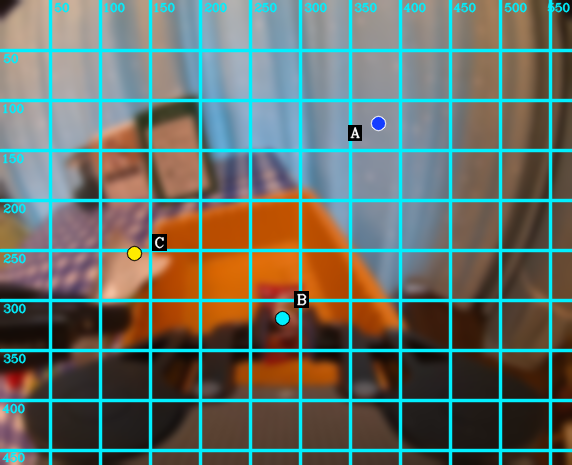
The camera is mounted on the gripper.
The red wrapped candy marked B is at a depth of 13.7 centimetres.
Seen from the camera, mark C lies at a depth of 17.0 centimetres.
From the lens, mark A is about 67.6 centimetres away.
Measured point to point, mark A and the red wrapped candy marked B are 71.8 centimetres apart.
